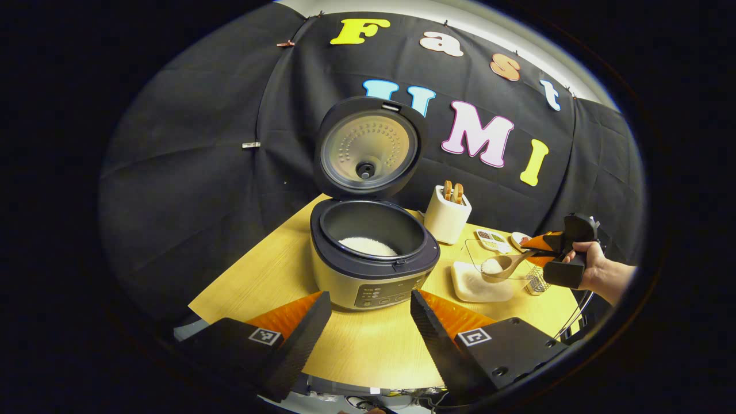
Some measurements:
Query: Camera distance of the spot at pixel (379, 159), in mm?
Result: 384 mm.
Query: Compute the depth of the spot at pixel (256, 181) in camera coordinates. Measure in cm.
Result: 81.0 cm.
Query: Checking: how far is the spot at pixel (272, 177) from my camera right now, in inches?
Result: 32.6 in.
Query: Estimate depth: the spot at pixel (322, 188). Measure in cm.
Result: 38.6 cm.
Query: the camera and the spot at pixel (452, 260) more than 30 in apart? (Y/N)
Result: N.
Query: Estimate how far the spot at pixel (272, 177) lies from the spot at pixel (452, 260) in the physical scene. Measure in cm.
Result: 88.5 cm.
